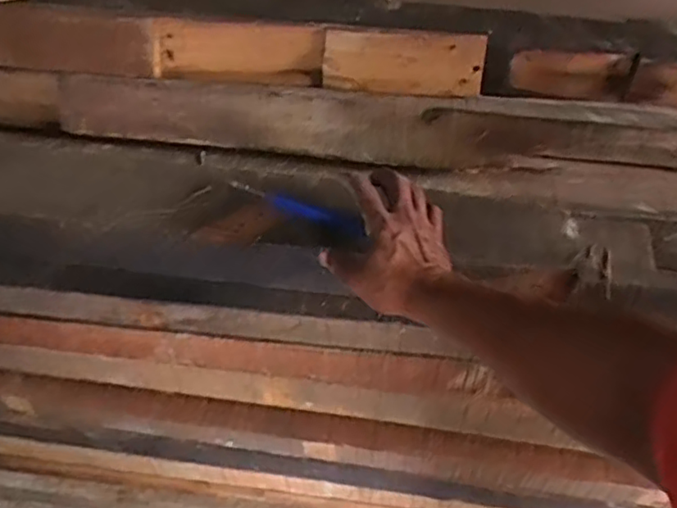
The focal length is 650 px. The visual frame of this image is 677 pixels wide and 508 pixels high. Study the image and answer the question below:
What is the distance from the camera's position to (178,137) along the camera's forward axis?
82.0 cm

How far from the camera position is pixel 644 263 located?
0.676 metres

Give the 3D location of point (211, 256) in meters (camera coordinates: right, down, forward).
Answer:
(-0.142, 0.002, 0.725)

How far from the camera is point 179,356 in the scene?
2.874 feet

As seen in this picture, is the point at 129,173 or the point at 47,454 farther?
the point at 47,454

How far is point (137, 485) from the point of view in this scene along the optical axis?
120.8cm

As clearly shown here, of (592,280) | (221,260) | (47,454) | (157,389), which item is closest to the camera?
(592,280)

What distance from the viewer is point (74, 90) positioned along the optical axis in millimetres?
816

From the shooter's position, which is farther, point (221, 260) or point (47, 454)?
point (47, 454)

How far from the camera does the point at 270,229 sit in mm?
700

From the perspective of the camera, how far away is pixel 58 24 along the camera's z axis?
802 millimetres

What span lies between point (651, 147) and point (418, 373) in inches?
16.28

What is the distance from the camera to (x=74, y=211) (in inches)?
29.05

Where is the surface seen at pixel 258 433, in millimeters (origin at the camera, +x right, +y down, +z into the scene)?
(-120, 270, 983)

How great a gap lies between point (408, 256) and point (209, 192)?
0.884 feet

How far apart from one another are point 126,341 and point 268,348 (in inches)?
7.66

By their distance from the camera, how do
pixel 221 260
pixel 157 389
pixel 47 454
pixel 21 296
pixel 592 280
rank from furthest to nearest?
pixel 47 454 → pixel 157 389 → pixel 21 296 → pixel 221 260 → pixel 592 280

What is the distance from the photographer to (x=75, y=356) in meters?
0.914

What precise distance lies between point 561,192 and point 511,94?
162 millimetres

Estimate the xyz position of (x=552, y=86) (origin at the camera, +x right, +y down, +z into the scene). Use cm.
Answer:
(27.4, -21.4, 83.5)

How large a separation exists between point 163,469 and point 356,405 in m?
0.440

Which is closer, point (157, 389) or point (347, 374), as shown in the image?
point (347, 374)

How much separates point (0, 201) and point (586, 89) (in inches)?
28.38
